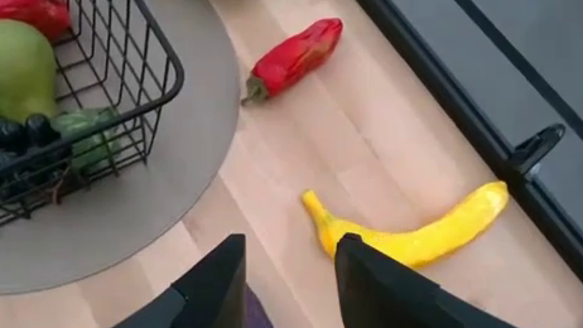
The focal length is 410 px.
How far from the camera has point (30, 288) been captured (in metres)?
0.28

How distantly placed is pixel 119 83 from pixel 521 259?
1.343ft

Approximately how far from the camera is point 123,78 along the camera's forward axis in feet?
1.20

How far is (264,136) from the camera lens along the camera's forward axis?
1.267 feet

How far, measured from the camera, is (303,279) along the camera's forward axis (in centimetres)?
34.0

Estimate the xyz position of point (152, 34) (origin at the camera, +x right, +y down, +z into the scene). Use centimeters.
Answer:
(-13.9, -12.8, 40.0)

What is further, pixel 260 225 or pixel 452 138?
pixel 452 138

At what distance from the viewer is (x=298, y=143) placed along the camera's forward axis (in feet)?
1.29

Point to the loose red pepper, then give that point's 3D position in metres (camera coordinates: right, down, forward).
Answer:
(289, 59), at (-0.003, -0.099, 0.397)

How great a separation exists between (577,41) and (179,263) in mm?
2284

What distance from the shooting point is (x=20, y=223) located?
300 mm

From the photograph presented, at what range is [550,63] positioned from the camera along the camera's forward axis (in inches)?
75.55

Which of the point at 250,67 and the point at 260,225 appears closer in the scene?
the point at 260,225

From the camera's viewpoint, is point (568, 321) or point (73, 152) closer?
point (73, 152)

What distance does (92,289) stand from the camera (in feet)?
0.97

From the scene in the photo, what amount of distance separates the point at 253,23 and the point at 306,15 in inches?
2.45

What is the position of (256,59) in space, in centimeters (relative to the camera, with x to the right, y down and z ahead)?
(-3.6, -10.6, 42.1)

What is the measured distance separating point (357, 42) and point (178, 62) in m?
0.26

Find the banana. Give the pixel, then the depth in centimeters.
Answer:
(412,235), 35.4 centimeters
